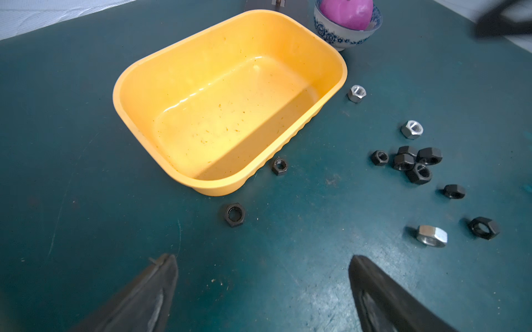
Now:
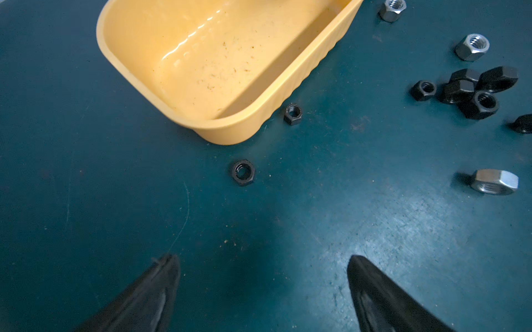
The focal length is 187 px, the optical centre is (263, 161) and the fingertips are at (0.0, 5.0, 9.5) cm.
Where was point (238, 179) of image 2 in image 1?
[230, 221]
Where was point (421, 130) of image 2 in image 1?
[379, 189]
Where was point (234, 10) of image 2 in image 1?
[231, 80]
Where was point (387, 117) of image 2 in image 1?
[353, 176]
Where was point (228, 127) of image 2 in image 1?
[224, 187]
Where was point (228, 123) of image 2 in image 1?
[224, 184]
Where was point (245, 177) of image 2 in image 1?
[236, 219]
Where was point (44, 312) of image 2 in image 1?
out of view
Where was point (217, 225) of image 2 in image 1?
[206, 264]
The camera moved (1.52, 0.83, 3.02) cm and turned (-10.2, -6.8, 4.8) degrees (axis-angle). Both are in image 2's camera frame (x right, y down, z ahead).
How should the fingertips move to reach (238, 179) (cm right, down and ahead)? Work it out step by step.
Same point in image 1: (230, 221)
Lens distortion: small
With the camera's turn undone = (230, 221) rotated by (10.2, 6.8, -4.8) degrees = (257, 187)
Disparity in x = 257 - 238 = 19 px
Pixels from centre = 257 - 263 = -6 px
Depth = (focal length * move right - pixels from centre * move ahead) / disparity = (187 * 1.52 - (-6) * 3.02) / 19 = (284.24 - (-18.12)) / 19 = 302.36 / 19 = 15.9 cm
Right of the camera = (x - centre x) * depth / focal length = (238 - 263) * 15.9 / 187 = -2.1 cm
Down from the camera = (y - centre y) * depth / focal length = (179 - 161) * 15.9 / 187 = 1.5 cm
Offset = (right, down, depth) - fingertips = (-2.1, 1.5, 15.9) - (0.0, 5.0, 9.5) = (-2.1, -3.5, 6.4) cm
Is that point where the fingertips would close? no
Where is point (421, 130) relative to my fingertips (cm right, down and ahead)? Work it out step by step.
Same point in image 1: (379, 189)
Lens distortion: small, but non-square pixels can throw off triangulation
Estimated depth: about 18.6 cm
Right of the camera: about 15.9 cm
Down from the camera: about -2.9 cm
Offset = (right, down, depth) - fingertips = (15.9, -2.9, 18.6) - (0.0, 5.0, 9.5) = (15.9, -7.9, 9.1) cm
Is that point where the fingertips would close? no
